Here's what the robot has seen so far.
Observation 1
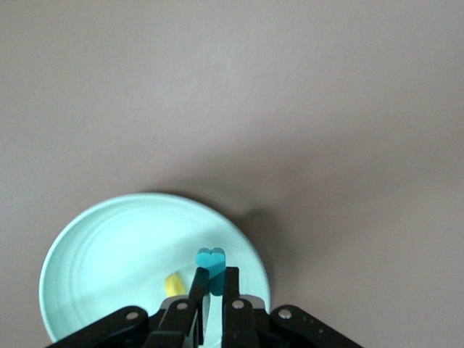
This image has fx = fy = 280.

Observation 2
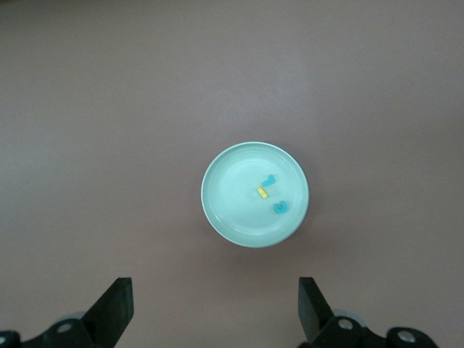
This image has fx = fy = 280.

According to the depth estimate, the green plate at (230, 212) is 54.6 centimeters from the camera.
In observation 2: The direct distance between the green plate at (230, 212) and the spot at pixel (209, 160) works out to 10.7 centimeters.
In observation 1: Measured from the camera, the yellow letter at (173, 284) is 24.9 centimeters away.
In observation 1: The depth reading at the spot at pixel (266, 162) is 24.6 centimeters.
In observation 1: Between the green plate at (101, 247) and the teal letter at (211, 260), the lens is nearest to the teal letter.
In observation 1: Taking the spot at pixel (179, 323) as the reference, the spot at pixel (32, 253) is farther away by 15.8 centimeters.
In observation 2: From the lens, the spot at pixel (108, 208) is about 57.9 centimeters away.
